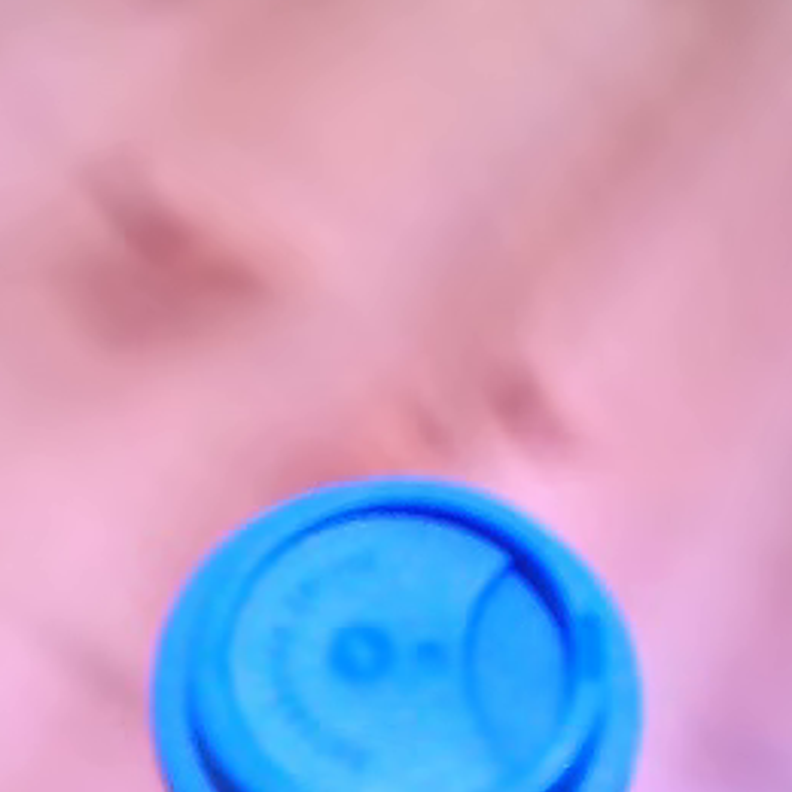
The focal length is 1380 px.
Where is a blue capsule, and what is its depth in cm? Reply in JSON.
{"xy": [394, 699], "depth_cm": 9.5}
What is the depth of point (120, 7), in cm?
35.2
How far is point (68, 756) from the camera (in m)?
0.215
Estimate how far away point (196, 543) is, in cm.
24.0
